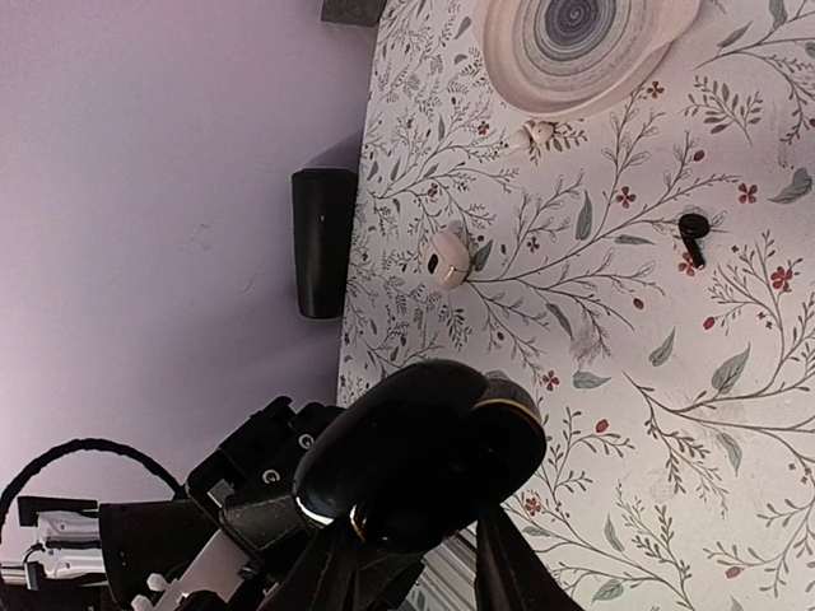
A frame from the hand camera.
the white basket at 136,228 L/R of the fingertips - not visible
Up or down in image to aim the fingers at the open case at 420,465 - up
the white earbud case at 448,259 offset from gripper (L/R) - 3 centimeters right
